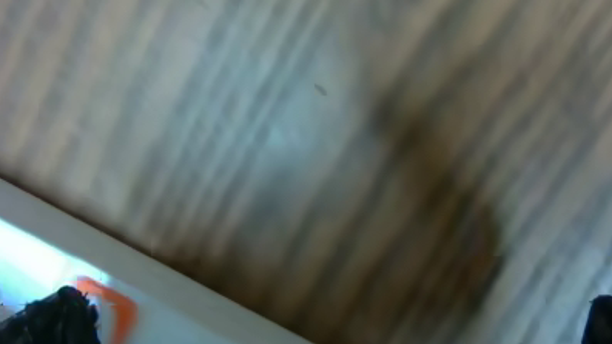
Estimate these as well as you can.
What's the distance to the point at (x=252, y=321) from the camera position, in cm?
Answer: 12.3
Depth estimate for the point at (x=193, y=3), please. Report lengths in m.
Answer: 0.123
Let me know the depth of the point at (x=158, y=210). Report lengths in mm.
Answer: 130
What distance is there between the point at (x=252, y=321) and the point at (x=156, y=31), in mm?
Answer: 75
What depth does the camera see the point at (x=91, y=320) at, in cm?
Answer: 10.0
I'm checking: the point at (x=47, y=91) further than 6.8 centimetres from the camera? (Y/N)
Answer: Y
